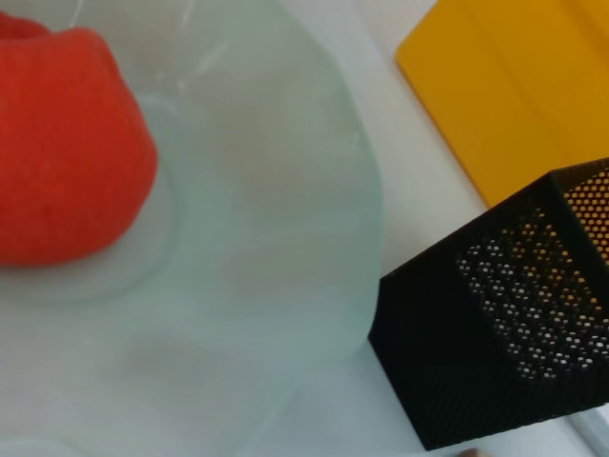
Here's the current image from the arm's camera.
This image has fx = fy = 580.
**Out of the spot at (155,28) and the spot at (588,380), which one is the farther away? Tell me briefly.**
Probably the spot at (155,28).

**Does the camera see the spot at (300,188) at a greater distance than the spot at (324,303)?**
Yes

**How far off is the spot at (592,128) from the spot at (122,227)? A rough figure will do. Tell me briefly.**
Just about 233 mm.

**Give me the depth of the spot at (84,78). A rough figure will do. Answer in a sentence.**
I'd say 162 mm.

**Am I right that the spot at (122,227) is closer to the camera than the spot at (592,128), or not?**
Yes

